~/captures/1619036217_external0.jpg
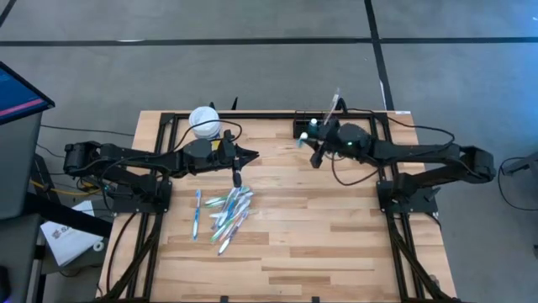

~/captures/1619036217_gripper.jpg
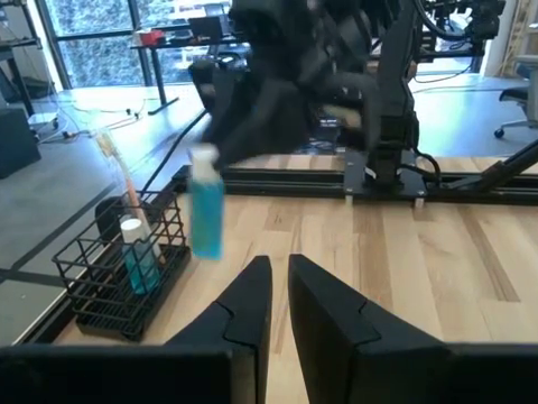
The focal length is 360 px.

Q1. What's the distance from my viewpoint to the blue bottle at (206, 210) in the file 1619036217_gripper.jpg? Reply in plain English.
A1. The camera depth at the blue bottle at (206, 210) in the file 1619036217_gripper.jpg is 28 cm.

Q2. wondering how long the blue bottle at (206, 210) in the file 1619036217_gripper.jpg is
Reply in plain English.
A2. The actual length of the blue bottle at (206, 210) in the file 1619036217_gripper.jpg is close to 9 cm.

